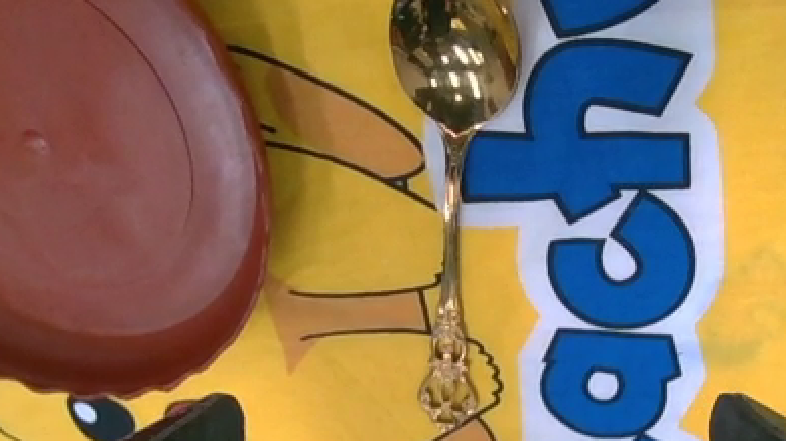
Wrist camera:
[request] Estimate how much forward motion is left before the fingertips draw level with the spoon. Measure in cm. Reply in plain English.
[reply] The spoon: 8.8 cm.
[request] how far to the plate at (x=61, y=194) from the fingertips
Measure in cm. Reply in plain English.
[reply] Roughly 18.3 cm.
[request] how far left-right is the spoon relative to the hand
Measure in cm. Reply in plain English.
[reply] Best guess: 0.5 cm left.
